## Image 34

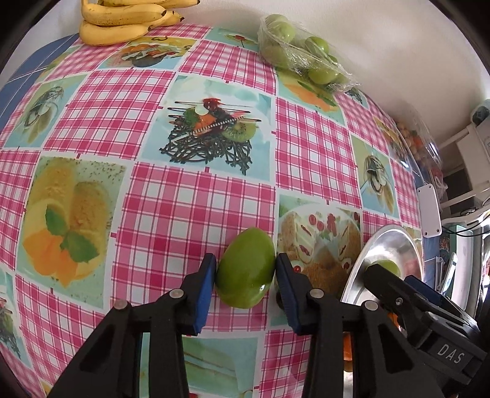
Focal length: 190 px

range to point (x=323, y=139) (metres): 0.209
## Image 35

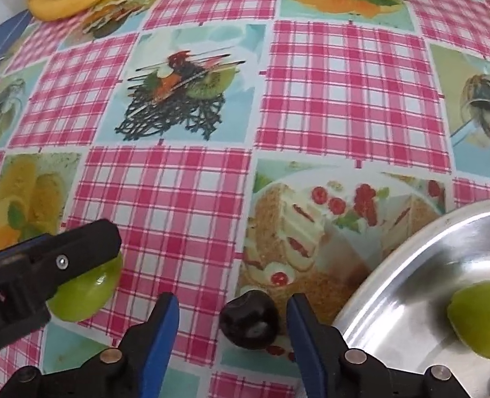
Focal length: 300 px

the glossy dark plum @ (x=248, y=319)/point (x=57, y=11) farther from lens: point (x=57, y=11)
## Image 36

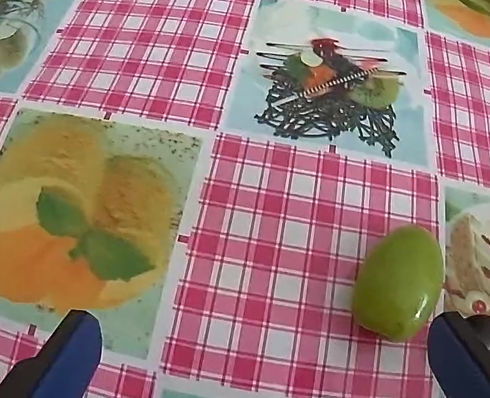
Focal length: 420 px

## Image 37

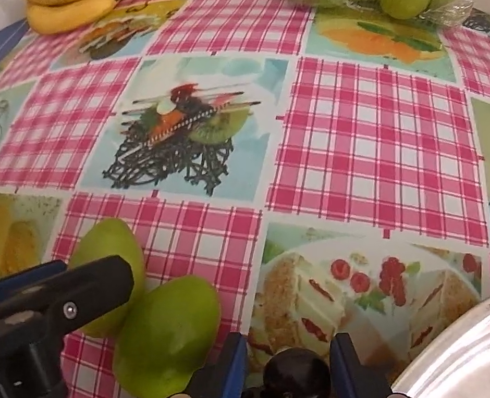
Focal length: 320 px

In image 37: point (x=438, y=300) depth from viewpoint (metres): 0.127
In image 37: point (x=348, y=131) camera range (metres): 0.179
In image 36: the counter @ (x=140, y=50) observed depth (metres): 0.249
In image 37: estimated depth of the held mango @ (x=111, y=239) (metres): 0.131
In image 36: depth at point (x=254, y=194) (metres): 0.208
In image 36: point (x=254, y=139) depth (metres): 0.223
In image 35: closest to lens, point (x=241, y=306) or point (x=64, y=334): point (x=241, y=306)
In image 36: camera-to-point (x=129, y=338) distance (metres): 0.173
